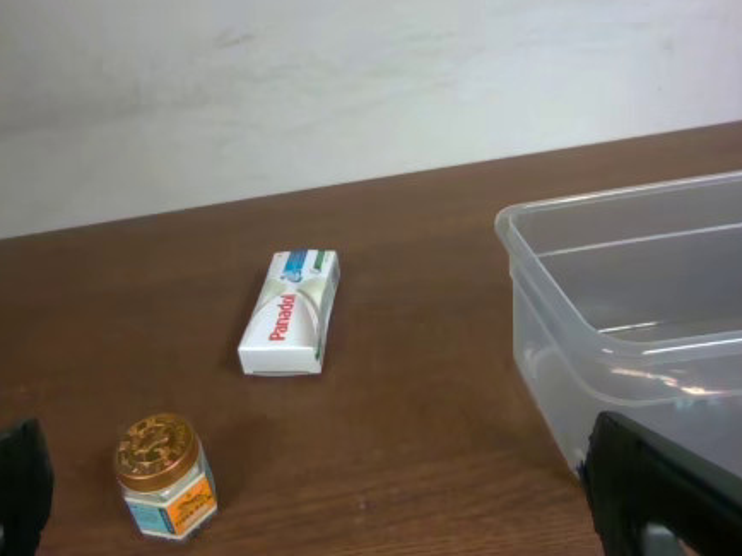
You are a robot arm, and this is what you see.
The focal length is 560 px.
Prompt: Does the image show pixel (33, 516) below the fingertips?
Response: yes

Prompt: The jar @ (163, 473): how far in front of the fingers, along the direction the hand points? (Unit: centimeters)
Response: 10.7 centimeters

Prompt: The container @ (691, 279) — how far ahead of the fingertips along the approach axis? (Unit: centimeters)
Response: 22.7 centimeters

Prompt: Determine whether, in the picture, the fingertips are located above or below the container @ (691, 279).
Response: below

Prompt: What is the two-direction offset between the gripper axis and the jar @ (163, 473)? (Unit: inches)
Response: left: 2.8 inches / down: 5.0 inches

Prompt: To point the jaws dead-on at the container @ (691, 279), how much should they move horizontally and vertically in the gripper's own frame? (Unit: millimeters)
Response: right: 228 millimeters / down: 94 millimeters

